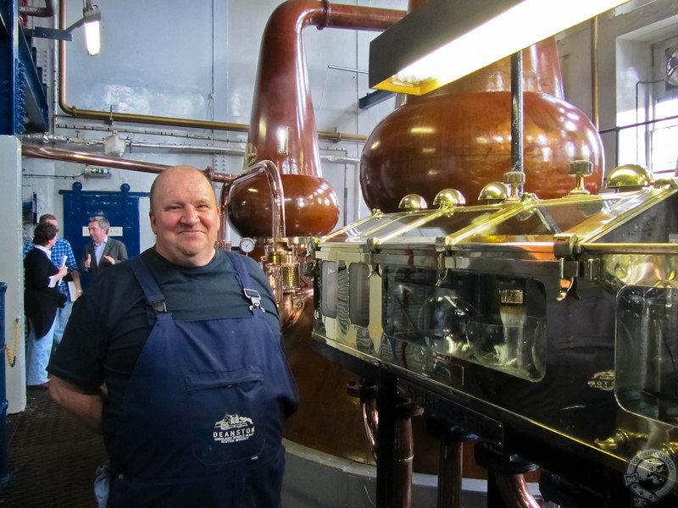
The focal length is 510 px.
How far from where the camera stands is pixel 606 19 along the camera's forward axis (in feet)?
18.9

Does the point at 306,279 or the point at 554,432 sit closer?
the point at 554,432

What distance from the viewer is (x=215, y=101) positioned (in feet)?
22.2

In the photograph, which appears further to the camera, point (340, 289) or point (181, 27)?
point (181, 27)

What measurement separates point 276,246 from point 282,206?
1.16ft

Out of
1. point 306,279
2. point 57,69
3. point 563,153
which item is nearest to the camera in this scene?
point 563,153

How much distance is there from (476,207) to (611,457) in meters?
0.87

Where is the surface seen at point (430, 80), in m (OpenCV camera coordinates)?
(0.30, -0.57, 1.66)

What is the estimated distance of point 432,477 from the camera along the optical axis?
2.25 m

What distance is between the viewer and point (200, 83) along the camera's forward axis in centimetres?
671

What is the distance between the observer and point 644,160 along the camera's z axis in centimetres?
586

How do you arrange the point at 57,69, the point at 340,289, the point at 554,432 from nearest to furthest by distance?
the point at 554,432 → the point at 340,289 → the point at 57,69

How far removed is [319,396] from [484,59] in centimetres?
185

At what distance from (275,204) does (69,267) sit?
8.61 feet

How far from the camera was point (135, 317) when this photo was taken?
1223 mm

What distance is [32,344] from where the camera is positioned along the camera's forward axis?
4066mm

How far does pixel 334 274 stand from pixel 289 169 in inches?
87.1

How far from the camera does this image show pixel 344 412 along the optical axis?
2.59 m

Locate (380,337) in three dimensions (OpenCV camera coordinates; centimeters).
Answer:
(13, 25, 156)

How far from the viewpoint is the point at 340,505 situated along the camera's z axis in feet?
7.83

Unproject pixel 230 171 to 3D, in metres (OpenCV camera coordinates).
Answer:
(-1.45, -1.10, 6.79)

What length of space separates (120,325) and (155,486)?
0.37m

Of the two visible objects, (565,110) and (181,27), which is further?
(181,27)
